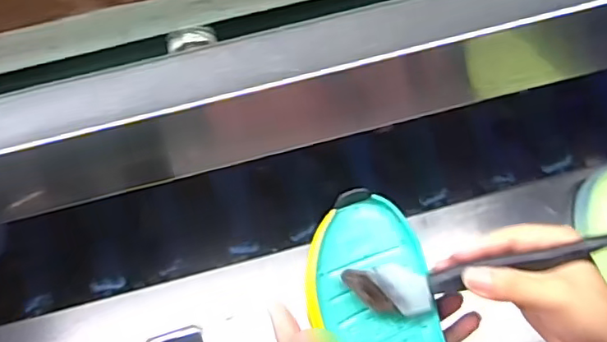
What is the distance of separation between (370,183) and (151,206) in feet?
1.06

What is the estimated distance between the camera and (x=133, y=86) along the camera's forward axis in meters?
0.39

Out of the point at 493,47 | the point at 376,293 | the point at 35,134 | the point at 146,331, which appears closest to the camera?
the point at 376,293

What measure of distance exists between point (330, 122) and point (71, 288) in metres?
0.44

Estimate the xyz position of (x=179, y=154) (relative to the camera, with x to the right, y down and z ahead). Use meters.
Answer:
(-0.172, -0.020, 0.856)

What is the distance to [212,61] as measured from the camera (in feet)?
1.27

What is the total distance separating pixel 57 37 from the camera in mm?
421

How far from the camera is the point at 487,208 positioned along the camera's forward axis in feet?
2.56

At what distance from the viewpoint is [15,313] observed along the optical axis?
881 mm

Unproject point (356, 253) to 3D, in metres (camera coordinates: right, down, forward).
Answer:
(0.035, 0.054, 0.371)

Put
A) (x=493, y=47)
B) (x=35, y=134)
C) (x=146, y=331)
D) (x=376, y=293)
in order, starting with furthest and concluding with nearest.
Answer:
(x=493, y=47) > (x=146, y=331) > (x=35, y=134) > (x=376, y=293)

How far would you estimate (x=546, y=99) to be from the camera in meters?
0.89

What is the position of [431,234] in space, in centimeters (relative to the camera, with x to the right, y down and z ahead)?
(17.4, 8.6, 75.9)

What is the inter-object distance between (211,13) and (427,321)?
9.88 inches

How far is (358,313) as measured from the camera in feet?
1.20

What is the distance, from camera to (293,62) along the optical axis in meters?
0.38

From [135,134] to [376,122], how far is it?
34.8cm

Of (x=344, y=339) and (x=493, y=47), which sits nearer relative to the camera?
(x=344, y=339)

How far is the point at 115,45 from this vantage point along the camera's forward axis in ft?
1.35

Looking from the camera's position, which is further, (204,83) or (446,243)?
(446,243)

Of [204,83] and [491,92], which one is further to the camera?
[491,92]

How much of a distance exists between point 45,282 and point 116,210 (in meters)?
0.15

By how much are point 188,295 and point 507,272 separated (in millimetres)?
537
